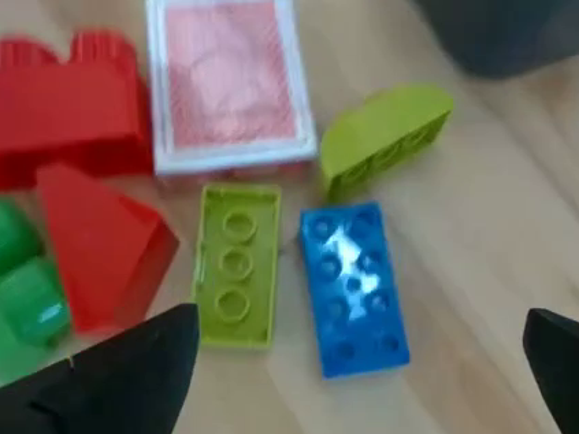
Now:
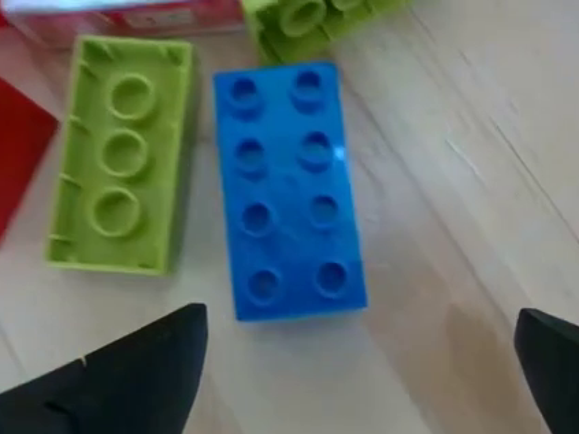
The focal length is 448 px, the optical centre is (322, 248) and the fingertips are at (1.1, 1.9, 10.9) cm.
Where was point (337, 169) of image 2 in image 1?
[389, 274]
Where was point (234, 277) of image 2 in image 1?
[321, 348]
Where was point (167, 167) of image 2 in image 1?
[268, 273]
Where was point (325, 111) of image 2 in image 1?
[375, 235]
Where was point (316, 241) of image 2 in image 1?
[377, 322]
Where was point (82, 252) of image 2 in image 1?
[212, 334]
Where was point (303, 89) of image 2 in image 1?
[361, 221]
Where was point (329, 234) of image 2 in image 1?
[383, 317]
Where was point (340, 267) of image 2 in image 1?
[394, 339]
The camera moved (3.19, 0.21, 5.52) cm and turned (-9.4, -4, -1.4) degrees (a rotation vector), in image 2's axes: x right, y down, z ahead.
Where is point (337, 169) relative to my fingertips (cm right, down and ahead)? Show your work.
Same point in image 1: (389, 274)
Lens distortion: small
With the camera's turn undone = (389, 274) rotated by (9.4, 4, 1.4) degrees = (422, 202)
Shift in x = 422 - 337 = 85 px
Pixels from centre = 422 - 322 = 100 px
Depth = (focal length * move right - pixels from centre * move ahead) / shift = (448 * 3.19 - 100 * 5.52) / 85 = (1429.12 - 552) / 85 = 877.12 / 85 = 10.3 cm
Right of the camera = (x - centre x) * depth / focal length = (337 - 322) * 10.3 / 448 = 0.3 cm
Down from the camera = (y - centre y) * depth / focal length = (169 - 248) * 10.3 / 448 = -1.8 cm
From the fingertips = (right, down, depth) - fingertips = (0.3, -1.8, 10.3) - (1.1, 1.9, 10.9) = (-0.8, -3.7, -0.6) cm
Is that point where the fingertips would close? no
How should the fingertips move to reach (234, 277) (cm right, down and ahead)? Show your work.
Same point in image 1: (321, 348)
Lens distortion: small
With the camera's turn undone = (321, 348) rotated by (9.4, 4, 1.4) degrees = (351, 273)
Shift in x = 351 - 234 = 117 px
Pixels from centre = 351 - 322 = 29 px
Depth = (focal length * move right - pixels from centre * move ahead) / shift = (448 * 3.19 - 29 * 5.52) / 117 = (1429.12 - 160.08) / 117 = 1269.04 / 117 = 10.8 cm
Right of the camera = (x - centre x) * depth / focal length = (234 - 322) * 10.8 / 448 = -2.1 cm
Down from the camera = (y - centre y) * depth / focal length = (277 - 248) * 10.8 / 448 = 0.7 cm
From the fingertips = (right, down, depth) - fingertips = (-2.1, 0.7, 10.8) - (1.1, 1.9, 10.9) = (-3.2, -1.2, -0.1) cm
Is that point where the fingertips would close? maybe
